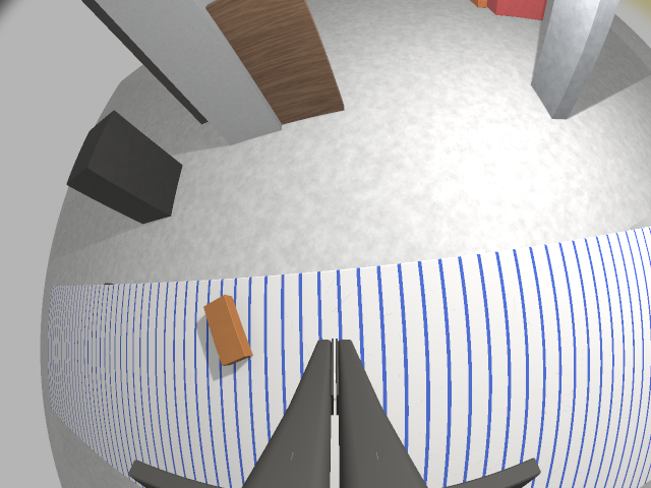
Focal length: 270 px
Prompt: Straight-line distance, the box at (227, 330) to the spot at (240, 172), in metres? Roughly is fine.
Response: The distance is about 1.42 metres.

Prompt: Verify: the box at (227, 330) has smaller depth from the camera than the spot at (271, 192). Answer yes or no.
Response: yes

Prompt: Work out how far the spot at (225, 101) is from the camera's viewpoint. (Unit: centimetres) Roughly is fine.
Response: 132 centimetres.

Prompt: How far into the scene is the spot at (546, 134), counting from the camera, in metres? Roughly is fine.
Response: It's roughly 1.11 metres from the lens.

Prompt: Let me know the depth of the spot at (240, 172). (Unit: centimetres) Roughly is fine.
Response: About 160 centimetres from the camera.

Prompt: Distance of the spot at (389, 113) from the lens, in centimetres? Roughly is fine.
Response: That's 143 centimetres.

